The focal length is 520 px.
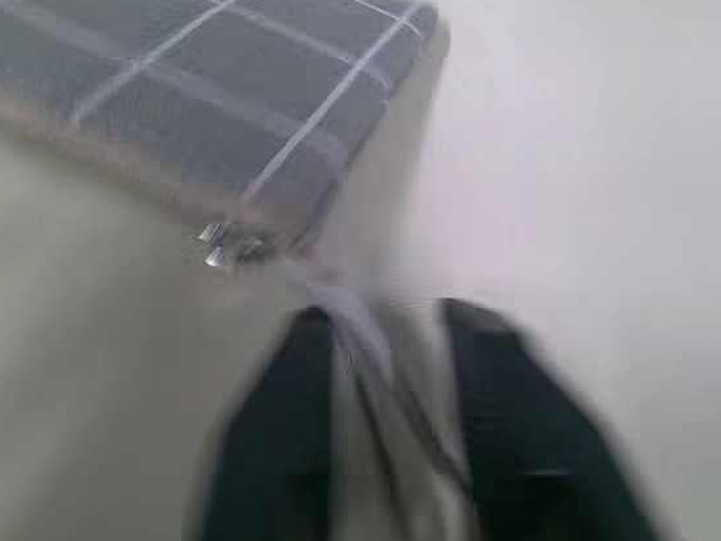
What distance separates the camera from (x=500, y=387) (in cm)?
7.1

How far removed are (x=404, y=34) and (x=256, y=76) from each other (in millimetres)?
55

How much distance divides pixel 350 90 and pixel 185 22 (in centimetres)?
5.0

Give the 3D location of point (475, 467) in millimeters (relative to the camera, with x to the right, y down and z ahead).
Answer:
(16, 27, 70)

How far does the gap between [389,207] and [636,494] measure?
8.1 cm

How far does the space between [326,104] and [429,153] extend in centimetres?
3.8

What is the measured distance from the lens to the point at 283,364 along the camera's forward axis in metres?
0.073

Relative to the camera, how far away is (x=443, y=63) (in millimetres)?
183

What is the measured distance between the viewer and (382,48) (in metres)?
0.153

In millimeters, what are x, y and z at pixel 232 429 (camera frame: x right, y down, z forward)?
(-17, 21, 66)

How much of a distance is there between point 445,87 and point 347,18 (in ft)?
0.130

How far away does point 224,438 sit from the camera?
0.066 metres

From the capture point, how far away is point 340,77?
0.456ft

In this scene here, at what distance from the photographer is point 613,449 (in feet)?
0.211

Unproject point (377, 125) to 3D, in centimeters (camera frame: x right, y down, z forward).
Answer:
(0.4, -3.8, 13.7)

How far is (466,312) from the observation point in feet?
0.270

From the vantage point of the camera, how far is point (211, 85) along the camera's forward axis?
4.92 inches
